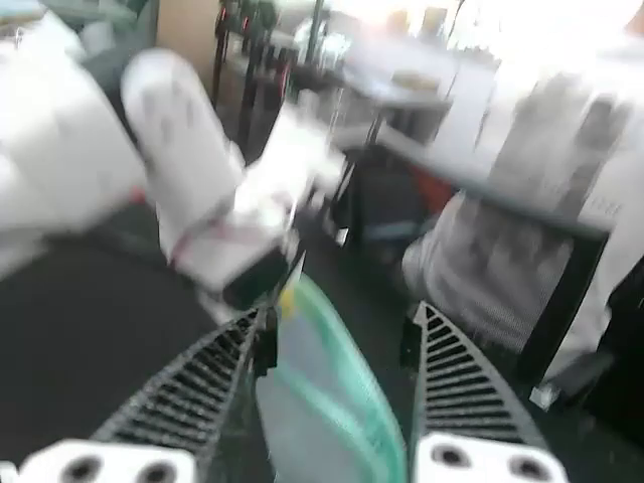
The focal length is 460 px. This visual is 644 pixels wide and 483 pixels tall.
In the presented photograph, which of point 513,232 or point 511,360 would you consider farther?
point 513,232

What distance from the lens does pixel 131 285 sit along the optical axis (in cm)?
51.4

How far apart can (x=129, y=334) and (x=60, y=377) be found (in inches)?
2.79

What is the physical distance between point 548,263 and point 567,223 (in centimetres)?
7.2

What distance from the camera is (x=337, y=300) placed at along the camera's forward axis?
563 millimetres

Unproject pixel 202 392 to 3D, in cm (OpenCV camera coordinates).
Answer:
(-2.2, 3.1, 9.1)

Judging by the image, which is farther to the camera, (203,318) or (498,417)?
(203,318)

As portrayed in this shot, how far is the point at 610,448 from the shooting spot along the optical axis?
1.472 feet

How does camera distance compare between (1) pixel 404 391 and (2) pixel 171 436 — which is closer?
(2) pixel 171 436

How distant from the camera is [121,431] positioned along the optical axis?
80 millimetres

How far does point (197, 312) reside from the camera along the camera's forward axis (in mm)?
497

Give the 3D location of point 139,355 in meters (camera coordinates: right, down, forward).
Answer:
(-0.167, 0.114, 0.432)

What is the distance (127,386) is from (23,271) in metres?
0.206

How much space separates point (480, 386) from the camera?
9.1cm

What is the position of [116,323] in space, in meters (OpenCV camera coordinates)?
(-0.201, 0.089, 0.462)

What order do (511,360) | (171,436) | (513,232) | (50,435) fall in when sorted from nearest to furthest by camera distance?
(171,436), (50,435), (511,360), (513,232)

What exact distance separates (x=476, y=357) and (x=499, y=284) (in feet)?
2.111

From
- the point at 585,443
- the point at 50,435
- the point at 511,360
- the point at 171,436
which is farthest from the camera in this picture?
the point at 511,360

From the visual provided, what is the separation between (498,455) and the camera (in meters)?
0.073

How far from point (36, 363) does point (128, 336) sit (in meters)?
0.078

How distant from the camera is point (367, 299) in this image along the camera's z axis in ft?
1.895

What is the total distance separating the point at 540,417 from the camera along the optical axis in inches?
18.41

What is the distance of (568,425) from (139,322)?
1.471ft
